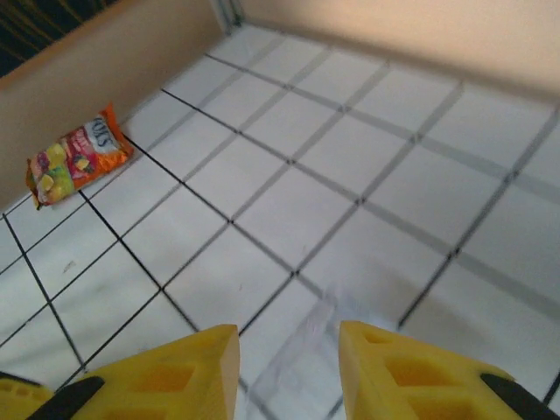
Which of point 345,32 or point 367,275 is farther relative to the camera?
point 345,32

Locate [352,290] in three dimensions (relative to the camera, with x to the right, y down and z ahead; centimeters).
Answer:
(6.4, 6.8, 30.4)

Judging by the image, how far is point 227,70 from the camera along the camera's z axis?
554 millimetres

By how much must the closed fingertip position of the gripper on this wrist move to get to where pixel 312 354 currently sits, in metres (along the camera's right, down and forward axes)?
(0.025, 0.081, 0.188)

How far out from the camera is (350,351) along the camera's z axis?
0.253 ft

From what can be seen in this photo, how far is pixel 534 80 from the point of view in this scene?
377 millimetres

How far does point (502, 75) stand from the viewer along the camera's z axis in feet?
1.297

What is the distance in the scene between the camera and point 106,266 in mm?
392

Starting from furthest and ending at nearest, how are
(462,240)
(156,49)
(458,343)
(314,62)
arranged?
1. (156,49)
2. (314,62)
3. (462,240)
4. (458,343)

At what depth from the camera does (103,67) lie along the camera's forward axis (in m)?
0.565

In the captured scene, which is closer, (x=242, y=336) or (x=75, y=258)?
(x=242, y=336)

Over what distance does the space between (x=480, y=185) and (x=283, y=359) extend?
243 millimetres

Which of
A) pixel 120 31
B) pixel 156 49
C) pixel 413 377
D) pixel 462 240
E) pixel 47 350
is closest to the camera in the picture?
pixel 413 377

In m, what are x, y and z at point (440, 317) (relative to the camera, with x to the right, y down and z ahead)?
(0.128, 0.082, 0.273)

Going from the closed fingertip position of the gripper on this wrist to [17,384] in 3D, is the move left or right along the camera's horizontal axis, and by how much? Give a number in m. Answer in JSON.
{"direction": "left", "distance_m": 0.197}

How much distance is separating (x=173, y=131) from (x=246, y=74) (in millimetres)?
143

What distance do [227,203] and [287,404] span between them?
0.712 ft

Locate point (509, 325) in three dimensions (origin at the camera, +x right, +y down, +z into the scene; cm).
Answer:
(17.3, 8.4, 25.7)

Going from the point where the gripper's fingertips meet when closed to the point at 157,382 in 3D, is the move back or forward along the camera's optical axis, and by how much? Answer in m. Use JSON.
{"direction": "back", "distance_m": 0.022}

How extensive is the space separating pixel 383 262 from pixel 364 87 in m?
0.246

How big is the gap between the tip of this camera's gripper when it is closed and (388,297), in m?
0.222

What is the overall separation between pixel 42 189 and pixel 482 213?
0.528 m

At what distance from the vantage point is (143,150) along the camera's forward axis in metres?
0.494

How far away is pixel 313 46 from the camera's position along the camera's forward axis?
52.8 cm

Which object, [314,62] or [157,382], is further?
[314,62]

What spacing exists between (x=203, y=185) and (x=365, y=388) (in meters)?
0.381

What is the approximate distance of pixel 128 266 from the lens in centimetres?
38.4
